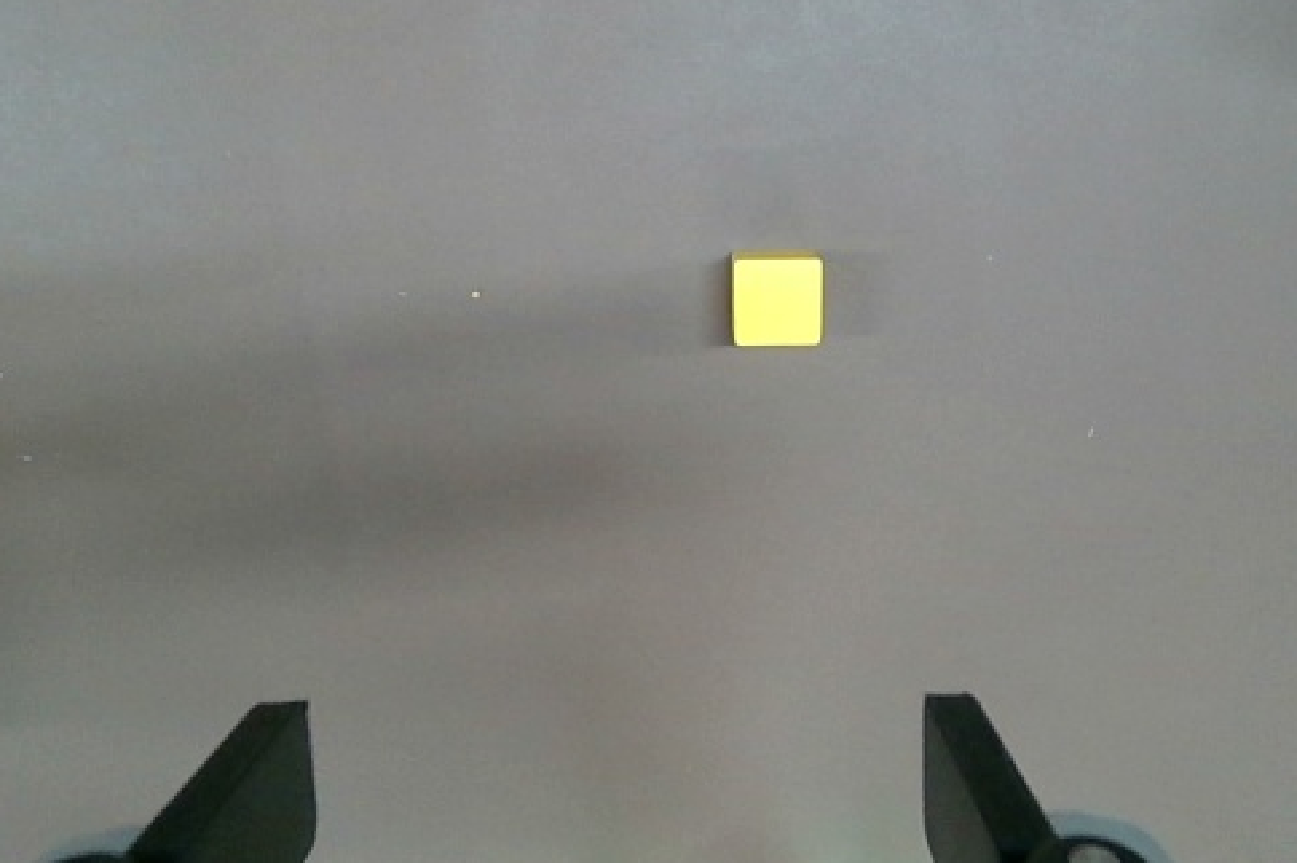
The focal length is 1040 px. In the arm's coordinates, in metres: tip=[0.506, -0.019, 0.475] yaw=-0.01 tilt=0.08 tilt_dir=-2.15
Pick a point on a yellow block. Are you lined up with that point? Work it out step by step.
Yellow block: at (781, 298)
Where the gripper would land: (694, 295)
Offset right in the image ≈ 0.050 m
Offset up in the image ≈ 0.004 m
Image right, in the arm's axes = (cos(yaw), sin(yaw)) = (cos(-0.01), sin(-0.01)) = (1.000, -0.010)
Image up, in the arm's axes = (-sin(yaw), cos(yaw)) = (0.010, 1.000)
Move = offset right * image right + offset up * image up = 0.050 * (1.000, -0.010) + 0.004 * (0.010, 1.000) = (0.050, 0.004) m
Target = tip + move = (0.506, -0.019) + (0.050, 0.004) = (0.556, -0.015) m
Distance to move = sqrt(0.050^2 + 0.004^2) = 0.050 m
Lined up (within 0.02 m)? 0.050 >= 0.02, so no
